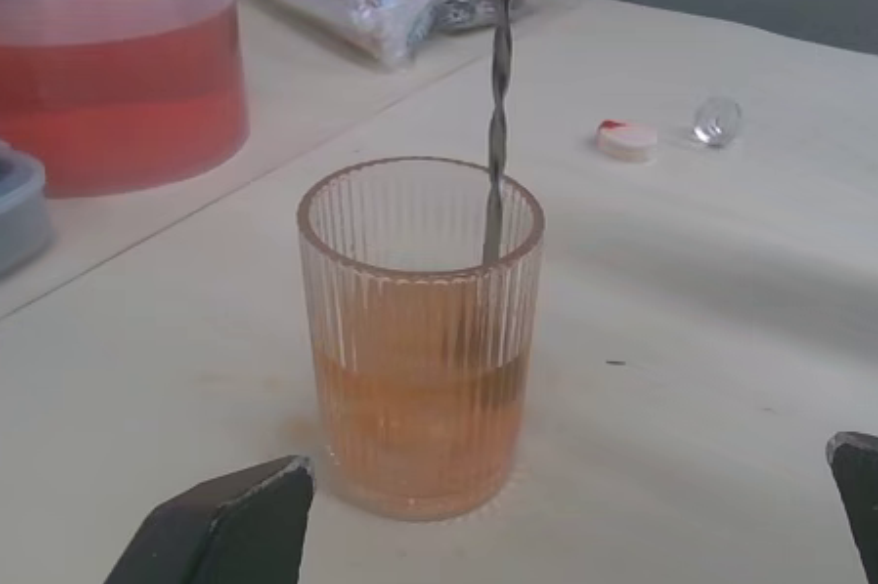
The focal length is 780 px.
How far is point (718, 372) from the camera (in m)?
0.31
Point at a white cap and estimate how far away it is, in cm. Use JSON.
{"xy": [626, 141], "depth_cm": 45.3}
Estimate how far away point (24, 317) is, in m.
0.32
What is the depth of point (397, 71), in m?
0.54
